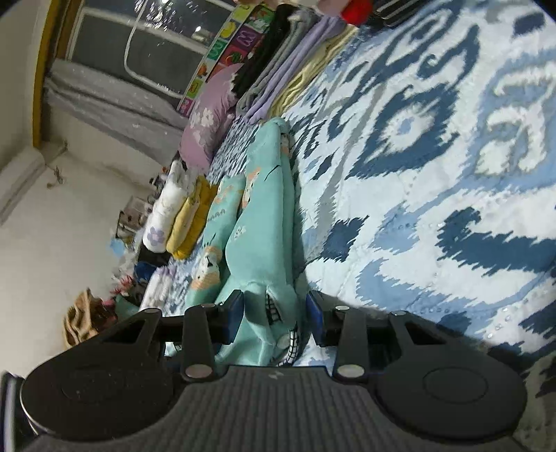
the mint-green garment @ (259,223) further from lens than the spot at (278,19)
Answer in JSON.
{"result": false}

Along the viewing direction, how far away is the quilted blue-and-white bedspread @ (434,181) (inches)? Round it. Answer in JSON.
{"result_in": 4}

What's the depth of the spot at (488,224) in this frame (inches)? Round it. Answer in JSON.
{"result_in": 3}

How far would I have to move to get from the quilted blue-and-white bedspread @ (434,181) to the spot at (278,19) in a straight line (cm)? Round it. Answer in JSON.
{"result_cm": 40}

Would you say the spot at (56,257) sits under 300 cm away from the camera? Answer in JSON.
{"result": true}

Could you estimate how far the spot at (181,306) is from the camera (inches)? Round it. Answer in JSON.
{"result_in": 19}

